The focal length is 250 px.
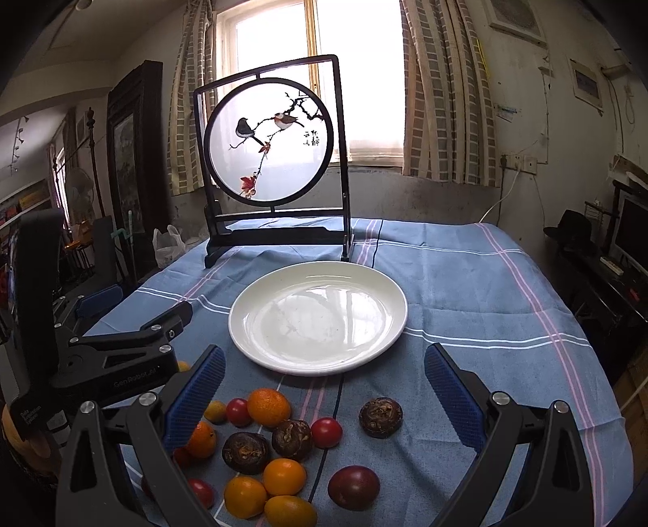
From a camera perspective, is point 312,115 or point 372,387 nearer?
point 372,387

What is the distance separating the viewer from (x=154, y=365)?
101mm

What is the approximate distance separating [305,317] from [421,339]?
0.562ft

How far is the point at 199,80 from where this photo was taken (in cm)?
89.4

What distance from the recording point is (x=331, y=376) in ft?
0.902

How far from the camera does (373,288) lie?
404 millimetres

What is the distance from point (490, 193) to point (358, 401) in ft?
3.778

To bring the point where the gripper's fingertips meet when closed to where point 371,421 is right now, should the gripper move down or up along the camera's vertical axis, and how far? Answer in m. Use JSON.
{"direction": "down", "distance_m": 0.100}

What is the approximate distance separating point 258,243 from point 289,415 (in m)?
0.452

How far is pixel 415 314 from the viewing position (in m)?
0.359

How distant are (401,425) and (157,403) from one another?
0.700ft

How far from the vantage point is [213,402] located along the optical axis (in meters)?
0.224

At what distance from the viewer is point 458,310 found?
35.7cm

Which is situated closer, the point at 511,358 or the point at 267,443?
the point at 267,443

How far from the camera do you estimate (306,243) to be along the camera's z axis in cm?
56.8

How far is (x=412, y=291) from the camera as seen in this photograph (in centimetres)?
41.6

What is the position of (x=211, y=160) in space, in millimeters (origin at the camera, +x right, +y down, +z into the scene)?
(-267, -271, 496)

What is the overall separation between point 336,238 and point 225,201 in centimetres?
110.8

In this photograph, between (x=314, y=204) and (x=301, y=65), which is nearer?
(x=301, y=65)

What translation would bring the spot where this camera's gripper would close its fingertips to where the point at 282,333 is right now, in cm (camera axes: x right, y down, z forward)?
(-6.2, 4.4, 21.2)

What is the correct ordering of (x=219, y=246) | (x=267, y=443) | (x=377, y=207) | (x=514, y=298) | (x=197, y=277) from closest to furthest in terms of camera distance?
(x=267, y=443)
(x=514, y=298)
(x=197, y=277)
(x=219, y=246)
(x=377, y=207)

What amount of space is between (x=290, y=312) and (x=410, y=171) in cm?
83.6

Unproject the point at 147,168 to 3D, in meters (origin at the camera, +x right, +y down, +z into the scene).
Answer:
(-1.132, -0.685, 1.177)

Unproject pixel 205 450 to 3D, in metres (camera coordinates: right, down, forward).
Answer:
(-0.114, 0.164, 0.172)

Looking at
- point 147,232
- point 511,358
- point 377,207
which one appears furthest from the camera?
point 147,232

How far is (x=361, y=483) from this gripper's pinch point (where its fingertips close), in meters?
0.120

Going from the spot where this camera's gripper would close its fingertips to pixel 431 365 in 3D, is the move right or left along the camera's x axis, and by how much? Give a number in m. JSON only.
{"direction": "right", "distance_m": 0.050}
